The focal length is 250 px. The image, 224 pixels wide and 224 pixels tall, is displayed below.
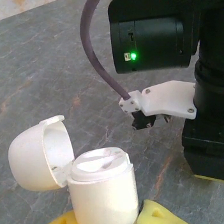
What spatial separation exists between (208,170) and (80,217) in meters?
0.224

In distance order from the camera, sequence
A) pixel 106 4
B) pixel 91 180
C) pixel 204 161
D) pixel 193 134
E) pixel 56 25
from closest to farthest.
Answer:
pixel 91 180 → pixel 193 134 → pixel 204 161 → pixel 56 25 → pixel 106 4

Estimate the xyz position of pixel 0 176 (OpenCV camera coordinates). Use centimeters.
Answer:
(-13.8, 8.1, 30.1)

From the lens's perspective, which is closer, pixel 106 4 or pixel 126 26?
pixel 126 26

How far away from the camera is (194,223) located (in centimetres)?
26.4

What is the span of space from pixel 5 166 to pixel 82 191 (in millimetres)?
279

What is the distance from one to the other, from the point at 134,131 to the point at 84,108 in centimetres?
8.8

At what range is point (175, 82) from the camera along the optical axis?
28.7 centimetres

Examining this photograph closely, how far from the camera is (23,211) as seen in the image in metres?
0.271

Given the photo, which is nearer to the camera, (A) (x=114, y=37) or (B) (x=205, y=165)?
(A) (x=114, y=37)

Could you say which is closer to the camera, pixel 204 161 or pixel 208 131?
pixel 208 131

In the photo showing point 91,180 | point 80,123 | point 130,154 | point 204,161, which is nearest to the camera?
point 91,180

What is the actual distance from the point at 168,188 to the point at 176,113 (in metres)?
0.099

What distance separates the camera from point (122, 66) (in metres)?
0.199

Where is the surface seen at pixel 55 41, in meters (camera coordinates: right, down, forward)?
(-0.115, -0.144, 0.522)

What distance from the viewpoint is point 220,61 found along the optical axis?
0.199 meters

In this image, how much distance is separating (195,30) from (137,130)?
0.633 ft

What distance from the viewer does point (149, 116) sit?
26.7 cm

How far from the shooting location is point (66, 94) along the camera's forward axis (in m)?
0.407

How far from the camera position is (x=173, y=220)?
2.86 inches

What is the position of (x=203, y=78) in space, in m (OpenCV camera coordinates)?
(0.078, -0.029, 0.218)

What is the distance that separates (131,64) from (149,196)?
163mm

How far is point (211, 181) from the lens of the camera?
0.300 meters
